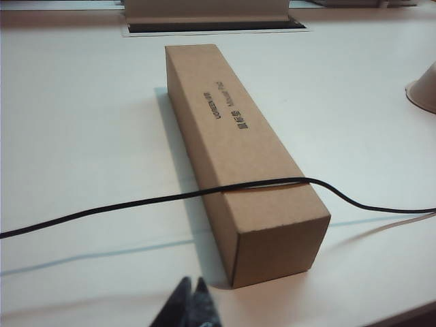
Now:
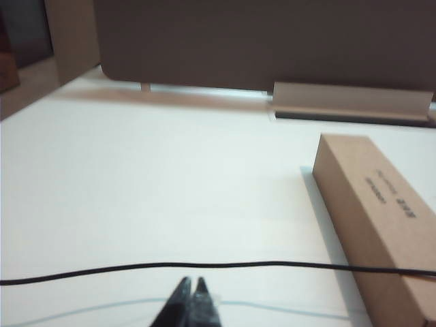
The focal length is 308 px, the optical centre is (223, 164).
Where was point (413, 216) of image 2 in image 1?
[245, 126]
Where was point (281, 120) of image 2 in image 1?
[134, 34]
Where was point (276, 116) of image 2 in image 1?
[130, 31]
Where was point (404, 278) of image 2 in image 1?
[225, 195]
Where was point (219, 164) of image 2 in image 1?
[55, 100]
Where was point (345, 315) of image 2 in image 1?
[190, 238]
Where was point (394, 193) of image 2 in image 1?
[231, 105]
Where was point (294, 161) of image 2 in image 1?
[149, 83]
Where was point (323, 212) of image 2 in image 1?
[177, 136]
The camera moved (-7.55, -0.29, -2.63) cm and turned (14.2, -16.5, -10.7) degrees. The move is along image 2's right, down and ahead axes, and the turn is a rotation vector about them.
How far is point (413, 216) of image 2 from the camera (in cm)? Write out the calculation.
In image 1: (245, 126)
Lens distortion: small
With the camera's turn undone = (245, 126) rotated by (-14.2, 16.5, 10.7) degrees = (339, 217)
Parallax in x = 339 - 413 = -74 px
Pixels from centre = 339 - 223 = 116 px
Depth = (focal length * move right - pixels from centre * move ahead) / parallax = (308 * (-7.55) - 116 * (-2.63)) / (-74) = (-2325.4 - (-305.08)) / (-74) = -2020.32 / (-74) = 27.3 cm
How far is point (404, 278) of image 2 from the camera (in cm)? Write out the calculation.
In image 1: (225, 195)
Lens distortion: small
With the camera's turn undone = (225, 195) rotated by (-14.2, 16.5, 10.7) degrees = (305, 288)
Parallax in x = 305 - 404 = -99 px
Pixels from centre = 305 - 223 = 82 px
Depth = (focal length * move right - pixels from centre * move ahead) / parallax = (308 * (-7.55) - 82 * (-2.63)) / (-99) = (-2325.4 - (-215.66)) / (-99) = -2109.74 / (-99) = 21.3 cm
